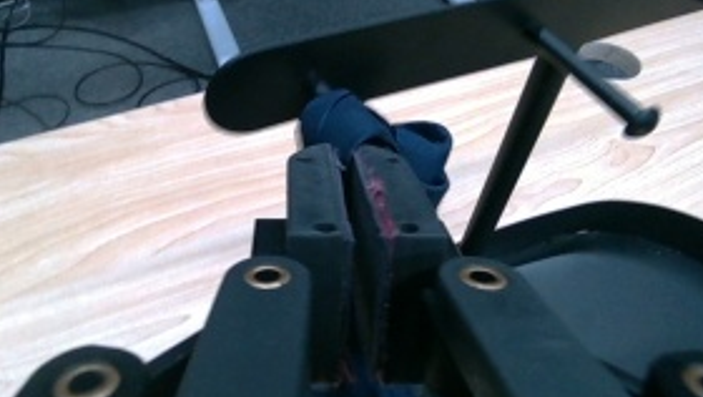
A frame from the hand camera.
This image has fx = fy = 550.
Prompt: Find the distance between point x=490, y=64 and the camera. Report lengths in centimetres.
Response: ~15.4 centimetres

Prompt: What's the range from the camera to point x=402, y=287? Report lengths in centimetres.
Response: ~8.1 centimetres

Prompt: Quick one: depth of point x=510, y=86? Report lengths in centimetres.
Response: ~42.9 centimetres

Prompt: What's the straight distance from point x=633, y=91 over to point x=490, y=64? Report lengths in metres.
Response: ~0.332 metres

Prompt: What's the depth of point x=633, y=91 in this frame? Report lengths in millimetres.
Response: ~434 millimetres

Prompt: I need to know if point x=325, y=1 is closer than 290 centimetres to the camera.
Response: yes

